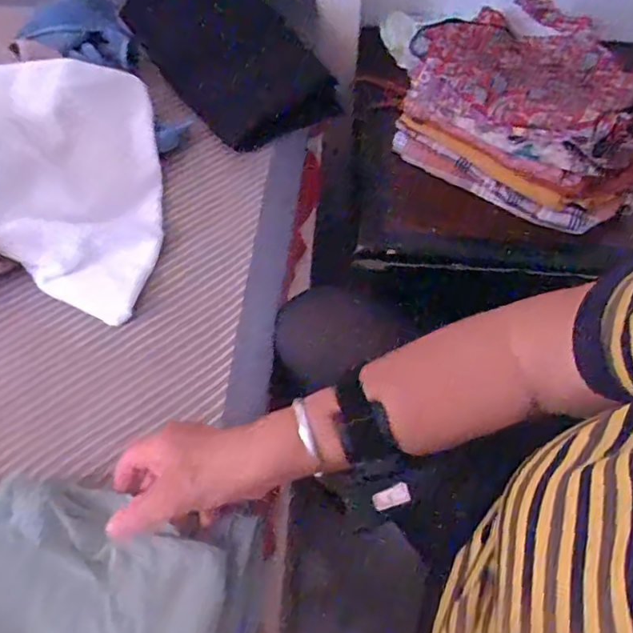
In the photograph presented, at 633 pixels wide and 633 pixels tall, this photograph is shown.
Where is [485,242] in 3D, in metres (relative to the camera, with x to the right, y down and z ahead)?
(0.213, -0.094, 0.713)

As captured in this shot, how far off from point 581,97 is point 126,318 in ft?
1.884

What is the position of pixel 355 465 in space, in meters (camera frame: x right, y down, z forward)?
(0.028, 0.105, 0.404)

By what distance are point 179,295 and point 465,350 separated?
31.1 cm

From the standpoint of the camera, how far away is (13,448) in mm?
506

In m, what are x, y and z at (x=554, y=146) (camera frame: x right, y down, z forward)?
(0.264, -0.188, 0.624)

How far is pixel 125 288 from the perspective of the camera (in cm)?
58.8

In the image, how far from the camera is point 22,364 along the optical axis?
1.825 feet

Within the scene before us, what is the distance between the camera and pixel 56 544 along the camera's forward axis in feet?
1.426

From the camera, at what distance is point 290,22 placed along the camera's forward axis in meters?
0.846

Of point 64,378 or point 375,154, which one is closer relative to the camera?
point 64,378

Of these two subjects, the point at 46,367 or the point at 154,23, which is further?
the point at 154,23

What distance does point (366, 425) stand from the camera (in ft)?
1.333

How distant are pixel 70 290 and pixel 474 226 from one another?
47.7 cm

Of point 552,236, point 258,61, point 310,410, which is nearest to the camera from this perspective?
point 310,410

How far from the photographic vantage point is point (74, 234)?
59.3 cm

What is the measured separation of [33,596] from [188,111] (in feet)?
1.789

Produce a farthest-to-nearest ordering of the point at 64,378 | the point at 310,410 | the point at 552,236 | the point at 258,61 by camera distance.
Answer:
the point at 258,61 > the point at 552,236 > the point at 64,378 > the point at 310,410

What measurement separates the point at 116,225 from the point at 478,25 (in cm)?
48.7

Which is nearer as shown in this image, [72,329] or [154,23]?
[72,329]

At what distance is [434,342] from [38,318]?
0.397 metres

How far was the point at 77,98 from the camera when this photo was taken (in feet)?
2.065

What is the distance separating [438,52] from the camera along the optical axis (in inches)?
26.03
